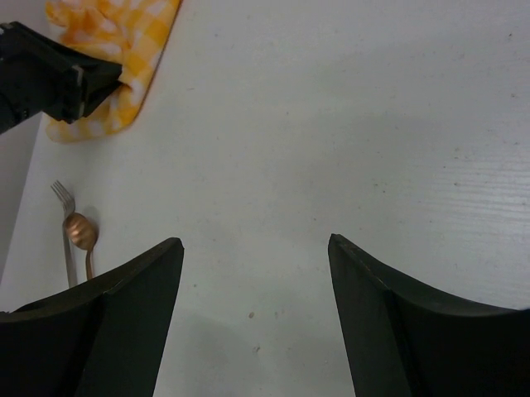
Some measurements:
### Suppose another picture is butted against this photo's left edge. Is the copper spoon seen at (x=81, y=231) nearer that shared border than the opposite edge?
yes

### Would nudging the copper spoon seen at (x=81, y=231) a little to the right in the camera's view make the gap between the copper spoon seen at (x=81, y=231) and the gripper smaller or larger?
smaller

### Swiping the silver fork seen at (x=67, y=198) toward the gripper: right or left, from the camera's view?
right

